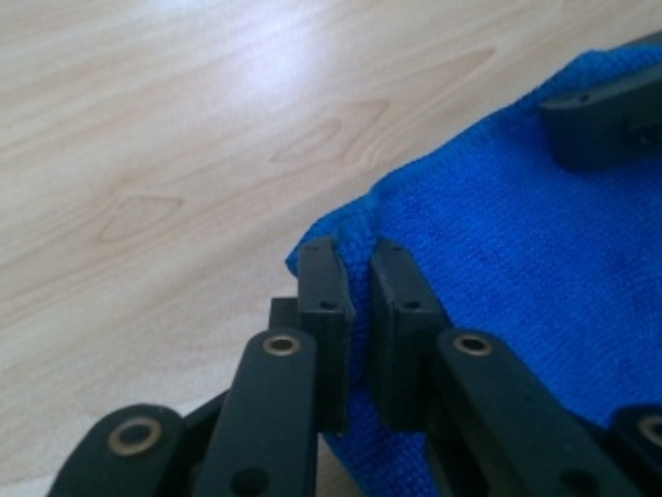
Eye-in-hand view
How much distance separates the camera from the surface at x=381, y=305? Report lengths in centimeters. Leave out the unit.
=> 8.3
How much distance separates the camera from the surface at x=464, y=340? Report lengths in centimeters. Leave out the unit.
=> 7.1
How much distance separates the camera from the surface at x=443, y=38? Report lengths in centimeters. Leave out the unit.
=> 22.8
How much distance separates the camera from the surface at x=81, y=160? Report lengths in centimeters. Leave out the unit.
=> 16.3
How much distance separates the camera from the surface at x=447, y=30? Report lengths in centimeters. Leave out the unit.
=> 23.2
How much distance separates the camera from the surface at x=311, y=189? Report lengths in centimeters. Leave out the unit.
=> 16.8
